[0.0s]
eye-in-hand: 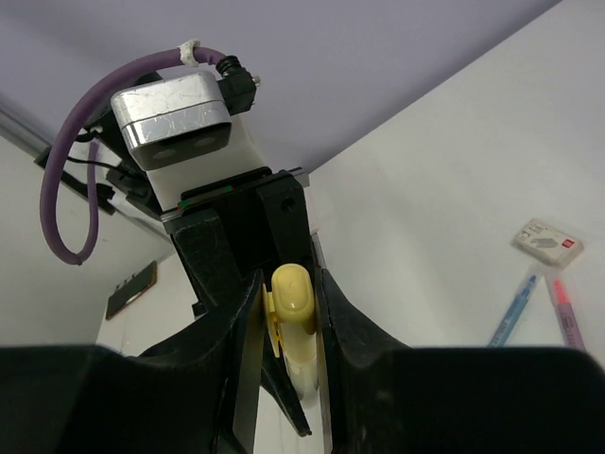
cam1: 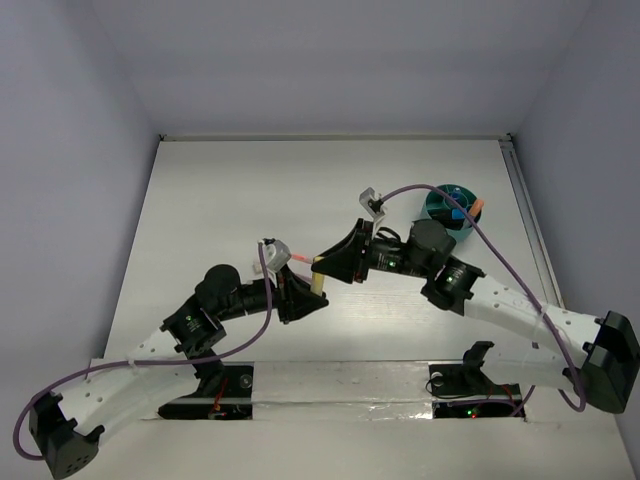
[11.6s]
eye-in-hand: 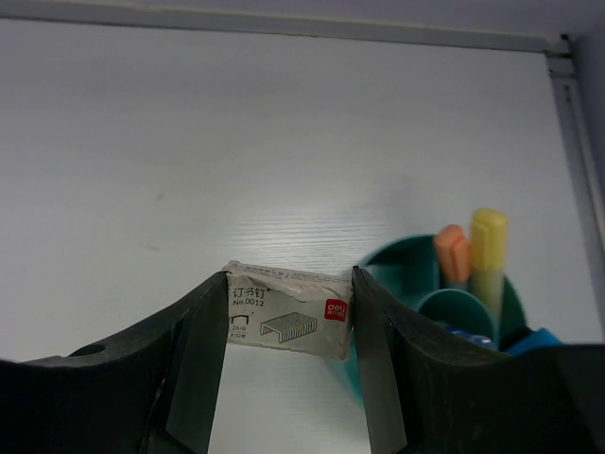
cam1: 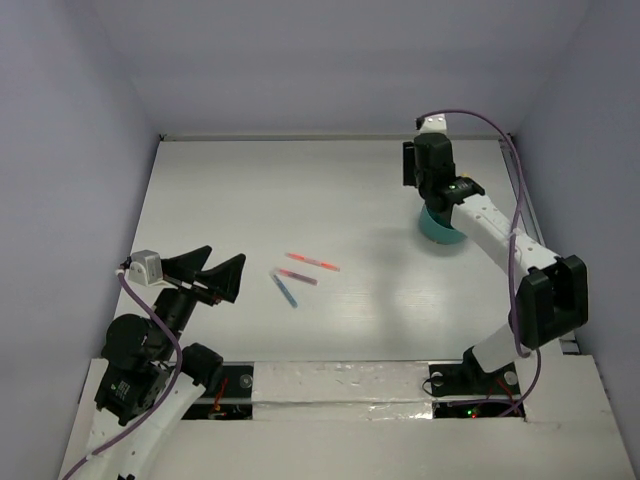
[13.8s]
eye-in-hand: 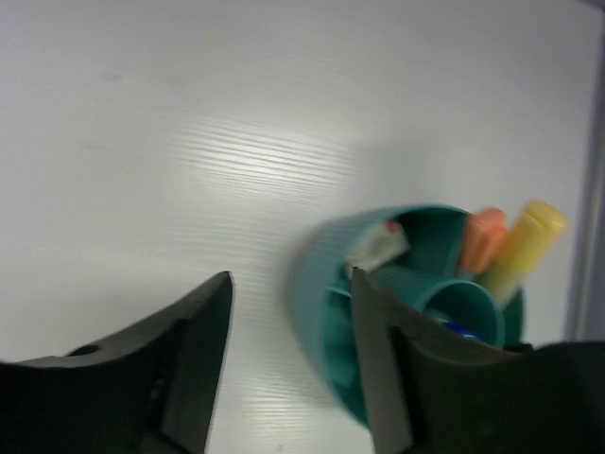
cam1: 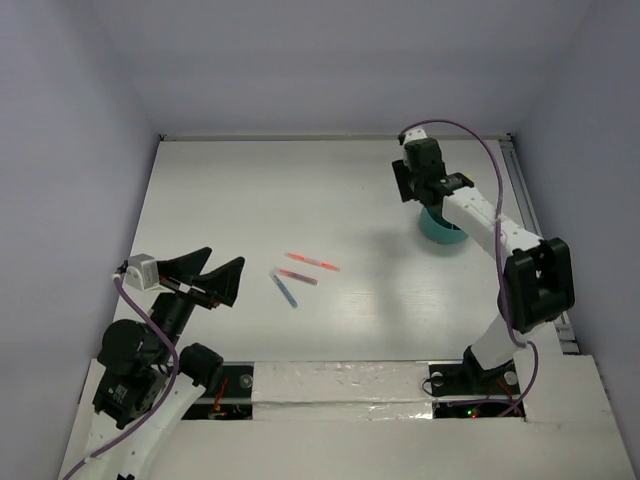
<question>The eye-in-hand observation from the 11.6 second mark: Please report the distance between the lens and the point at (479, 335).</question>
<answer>257 millimeters</answer>
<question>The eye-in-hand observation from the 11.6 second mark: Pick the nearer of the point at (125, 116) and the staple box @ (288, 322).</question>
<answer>The staple box @ (288, 322)</answer>
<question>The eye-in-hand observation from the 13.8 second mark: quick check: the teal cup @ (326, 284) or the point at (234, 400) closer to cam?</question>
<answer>The teal cup @ (326, 284)</answer>
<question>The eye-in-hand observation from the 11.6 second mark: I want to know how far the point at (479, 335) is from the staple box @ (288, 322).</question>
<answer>175 millimeters</answer>
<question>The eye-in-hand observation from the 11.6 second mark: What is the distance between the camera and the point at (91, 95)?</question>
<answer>377 millimeters</answer>
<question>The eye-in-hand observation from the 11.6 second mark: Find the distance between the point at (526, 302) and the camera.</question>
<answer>384 millimeters</answer>
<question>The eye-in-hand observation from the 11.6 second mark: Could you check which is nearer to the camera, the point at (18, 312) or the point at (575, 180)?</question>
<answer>The point at (18, 312)</answer>
